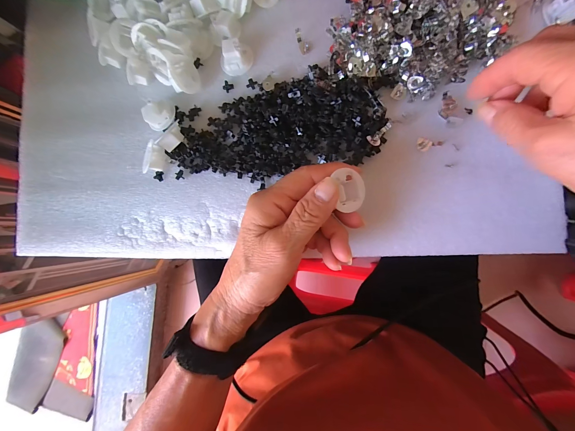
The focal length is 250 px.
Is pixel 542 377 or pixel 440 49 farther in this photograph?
pixel 542 377

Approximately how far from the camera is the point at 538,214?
0.203m

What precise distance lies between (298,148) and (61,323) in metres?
1.419

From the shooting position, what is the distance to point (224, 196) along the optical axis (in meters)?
0.245

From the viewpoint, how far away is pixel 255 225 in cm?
17.3

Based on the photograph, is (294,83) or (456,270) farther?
(456,270)

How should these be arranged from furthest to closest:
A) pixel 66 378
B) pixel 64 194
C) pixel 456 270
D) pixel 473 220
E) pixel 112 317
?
pixel 66 378
pixel 112 317
pixel 456 270
pixel 64 194
pixel 473 220

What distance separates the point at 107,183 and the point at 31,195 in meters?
0.085

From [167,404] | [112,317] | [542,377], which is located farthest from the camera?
[112,317]

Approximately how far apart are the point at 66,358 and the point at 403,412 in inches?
57.82

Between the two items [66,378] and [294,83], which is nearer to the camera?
[294,83]

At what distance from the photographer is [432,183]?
0.216 meters

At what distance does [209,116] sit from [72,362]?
143.7 cm

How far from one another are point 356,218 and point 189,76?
0.211 m

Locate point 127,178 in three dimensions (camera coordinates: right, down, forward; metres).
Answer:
(-0.166, -0.039, 0.259)

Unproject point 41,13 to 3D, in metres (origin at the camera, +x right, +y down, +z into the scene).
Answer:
(-0.255, -0.210, 0.258)

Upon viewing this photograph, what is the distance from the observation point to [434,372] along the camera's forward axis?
0.236 m

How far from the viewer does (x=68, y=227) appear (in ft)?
0.878

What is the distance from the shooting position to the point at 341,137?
0.224 metres

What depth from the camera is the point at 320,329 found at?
0.329m

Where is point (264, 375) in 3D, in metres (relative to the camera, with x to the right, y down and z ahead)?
(-0.028, 0.193, 0.301)

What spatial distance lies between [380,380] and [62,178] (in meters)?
0.386

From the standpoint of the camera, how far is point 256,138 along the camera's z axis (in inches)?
8.97
